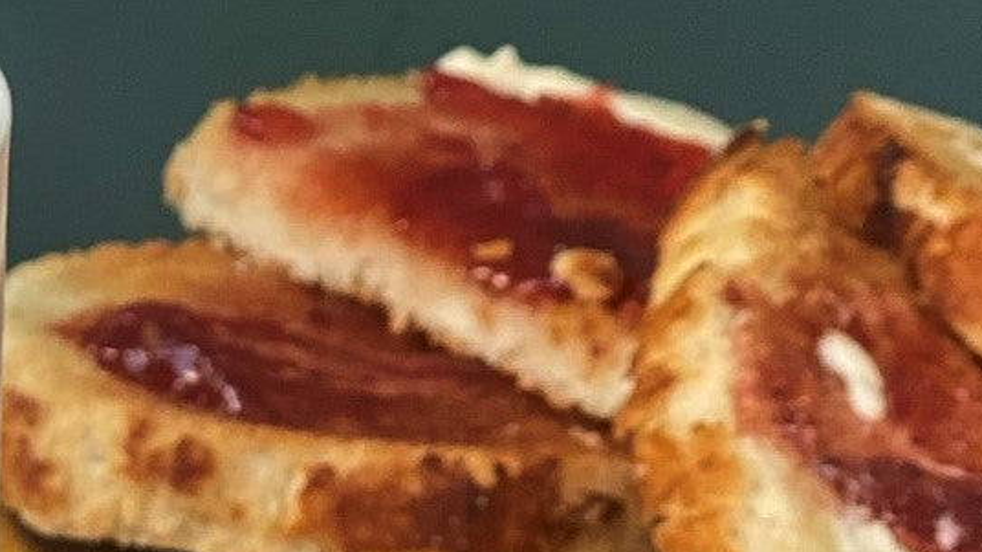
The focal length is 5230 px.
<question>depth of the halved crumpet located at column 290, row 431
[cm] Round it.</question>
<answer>54 cm.</answer>
